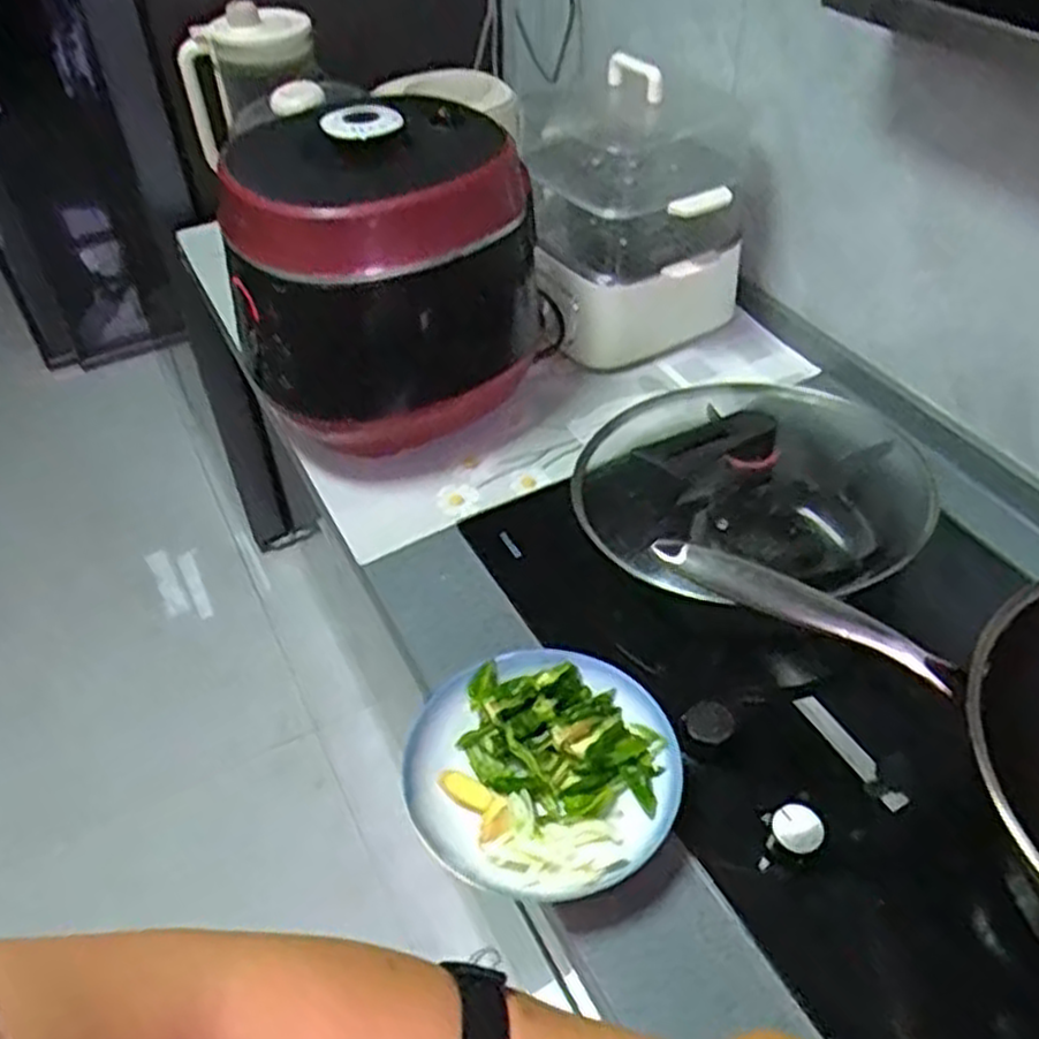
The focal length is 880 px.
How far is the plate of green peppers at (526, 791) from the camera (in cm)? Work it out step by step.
Endpoints: (402, 775), (684, 775)
Actual size ≈ 21.4 cm
Apparent size = 684 - 402 = 282 px
Distance = focal length × actual size / apparent size = 880 × 21.4 / 282 = 66.8 cm
